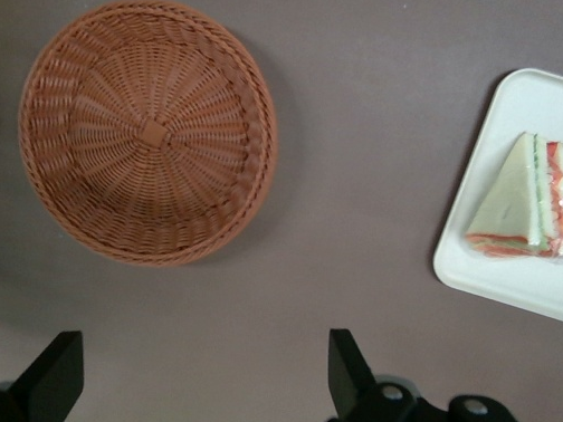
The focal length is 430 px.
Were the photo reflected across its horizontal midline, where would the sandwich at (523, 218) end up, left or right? Right.
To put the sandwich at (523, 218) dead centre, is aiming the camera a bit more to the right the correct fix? Yes.
